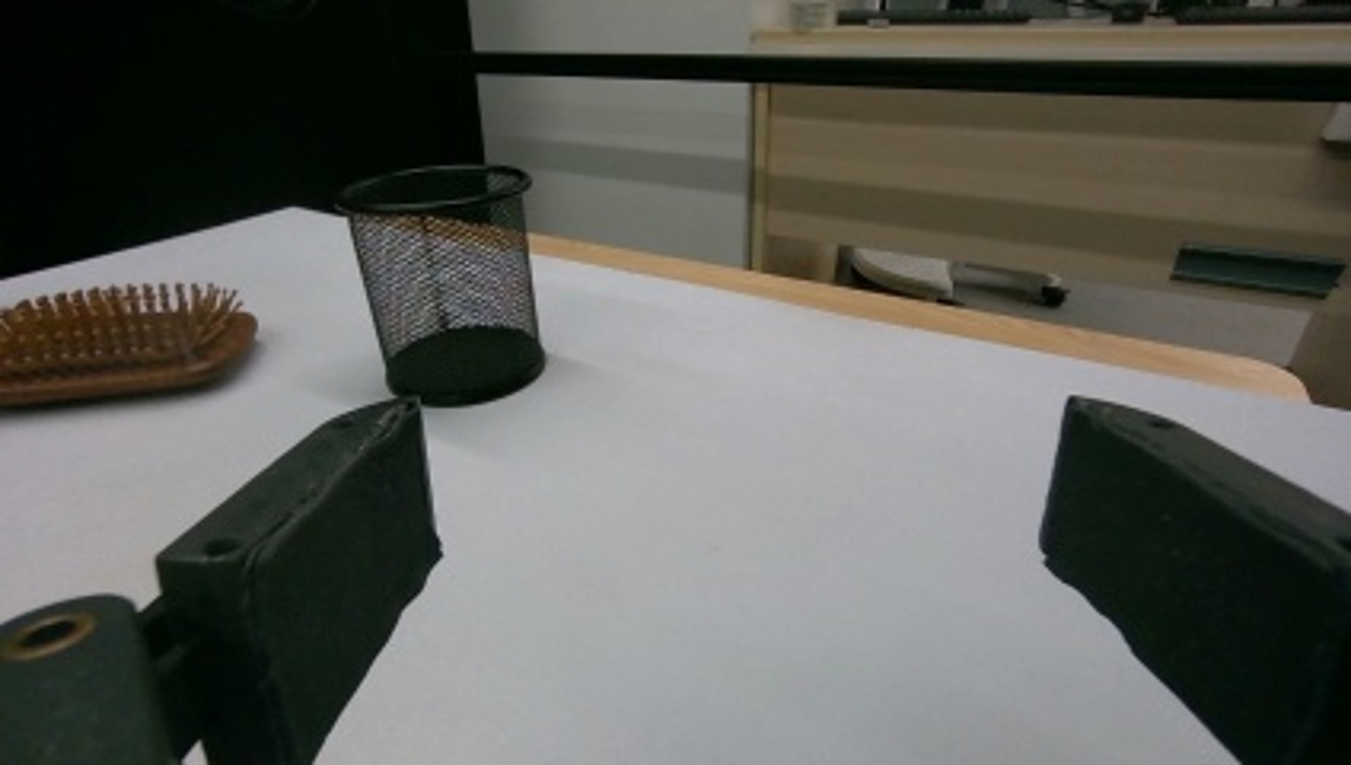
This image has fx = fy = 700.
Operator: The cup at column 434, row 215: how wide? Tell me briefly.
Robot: Looks like 7.4 cm.
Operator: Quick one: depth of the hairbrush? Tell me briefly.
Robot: Maybe 35.2 cm.
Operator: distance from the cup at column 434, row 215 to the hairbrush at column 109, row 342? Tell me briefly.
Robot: Roughly 20.2 cm.
